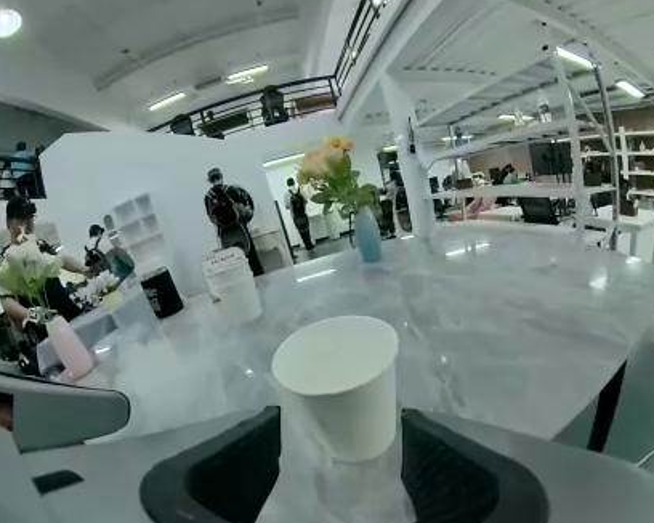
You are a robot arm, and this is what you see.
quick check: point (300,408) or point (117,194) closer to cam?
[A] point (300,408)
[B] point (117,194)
[A] point (300,408)

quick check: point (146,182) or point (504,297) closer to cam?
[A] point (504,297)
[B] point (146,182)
[A] point (504,297)

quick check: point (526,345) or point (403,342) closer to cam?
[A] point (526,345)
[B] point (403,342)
[A] point (526,345)

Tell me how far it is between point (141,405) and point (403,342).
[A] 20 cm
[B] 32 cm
[B] 32 cm

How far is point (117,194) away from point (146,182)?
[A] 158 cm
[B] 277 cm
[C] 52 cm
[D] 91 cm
[C] 52 cm

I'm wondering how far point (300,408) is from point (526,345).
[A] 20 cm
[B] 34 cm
[A] 20 cm

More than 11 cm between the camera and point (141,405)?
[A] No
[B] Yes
[B] Yes

